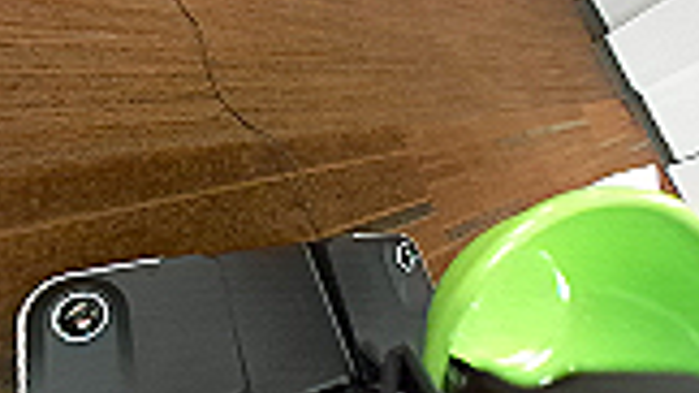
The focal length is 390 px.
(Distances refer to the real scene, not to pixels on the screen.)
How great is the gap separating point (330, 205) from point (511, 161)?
1.123 meters

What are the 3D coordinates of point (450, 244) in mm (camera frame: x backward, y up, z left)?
(-1356, -165, -352)

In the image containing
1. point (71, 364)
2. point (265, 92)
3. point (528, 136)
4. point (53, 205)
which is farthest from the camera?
point (528, 136)

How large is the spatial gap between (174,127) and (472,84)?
56.24 inches

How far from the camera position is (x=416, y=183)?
53.21 inches

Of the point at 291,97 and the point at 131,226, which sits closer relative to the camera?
the point at 131,226

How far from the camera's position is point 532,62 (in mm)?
2466

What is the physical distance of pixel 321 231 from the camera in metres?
1.034

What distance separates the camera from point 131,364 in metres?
0.468

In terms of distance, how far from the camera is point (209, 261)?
57.3cm

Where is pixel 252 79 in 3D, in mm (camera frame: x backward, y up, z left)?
(-1073, 319, 265)

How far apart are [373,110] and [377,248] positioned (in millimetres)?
707

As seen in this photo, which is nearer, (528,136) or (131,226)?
(131,226)

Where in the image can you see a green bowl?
[571, 300]

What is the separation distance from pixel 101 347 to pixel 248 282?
0.219 metres

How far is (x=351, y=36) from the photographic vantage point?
55.63 inches

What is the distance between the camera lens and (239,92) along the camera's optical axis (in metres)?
1.034

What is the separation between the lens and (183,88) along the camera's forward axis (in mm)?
945
